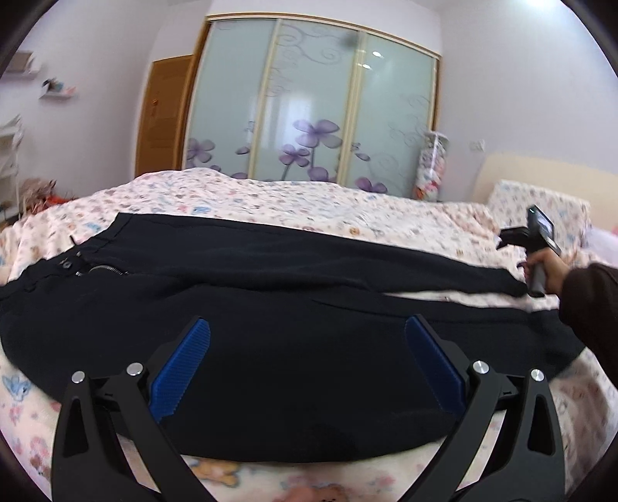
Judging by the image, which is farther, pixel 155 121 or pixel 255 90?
pixel 155 121

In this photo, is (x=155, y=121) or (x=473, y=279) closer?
(x=473, y=279)

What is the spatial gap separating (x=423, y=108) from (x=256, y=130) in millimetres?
1696

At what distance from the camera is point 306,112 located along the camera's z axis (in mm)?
1914

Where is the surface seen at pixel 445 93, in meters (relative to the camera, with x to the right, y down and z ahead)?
(1.393, -1.618, 1.707)

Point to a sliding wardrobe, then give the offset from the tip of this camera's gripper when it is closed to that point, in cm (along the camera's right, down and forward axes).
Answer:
(309, 104), offset (0.5, -139.4, 175.2)

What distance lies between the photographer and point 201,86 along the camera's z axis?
68.91 inches

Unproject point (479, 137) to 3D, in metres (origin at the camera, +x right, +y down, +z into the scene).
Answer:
(1.349, -0.906, 1.342)

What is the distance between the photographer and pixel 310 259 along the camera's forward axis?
0.374 m

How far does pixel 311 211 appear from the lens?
2.644ft

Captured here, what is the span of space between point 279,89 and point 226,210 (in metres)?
1.890

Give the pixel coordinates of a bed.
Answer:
[293, 201]

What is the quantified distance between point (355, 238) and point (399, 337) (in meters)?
0.332

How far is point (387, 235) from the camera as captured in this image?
58.1 cm

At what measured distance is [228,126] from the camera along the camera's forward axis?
193.0 cm

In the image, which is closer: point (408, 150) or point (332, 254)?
point (332, 254)

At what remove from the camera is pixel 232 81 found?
1758 mm

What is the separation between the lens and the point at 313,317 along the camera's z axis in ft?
0.756

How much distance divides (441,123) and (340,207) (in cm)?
187.2
